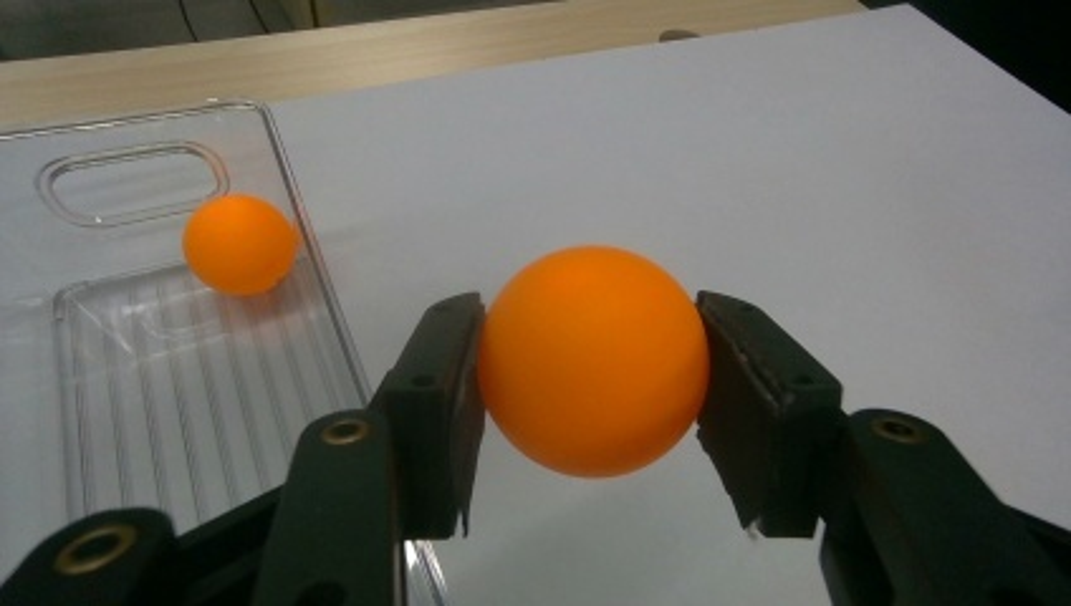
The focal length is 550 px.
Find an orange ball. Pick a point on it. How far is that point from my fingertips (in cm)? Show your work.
Where the fingertips would meet: pixel (585, 334), depth ≈ 11.2 cm
Orange ball: pixel (238, 236), depth ≈ 20.3 cm
Ahead = object depth - fingertip depth = 20.3 - 11.2 = 9.1 cm
Right of the fingertips ≈ -12.0 cm
Down from the fingertips ≈ -3.1 cm
Total distance = √(ahead² + right² + down²) = √(9.1² + (-12.0)² + (-3.1)²) = 15.4 cm
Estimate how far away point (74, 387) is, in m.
0.197
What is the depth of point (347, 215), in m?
0.261
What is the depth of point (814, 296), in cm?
28.2
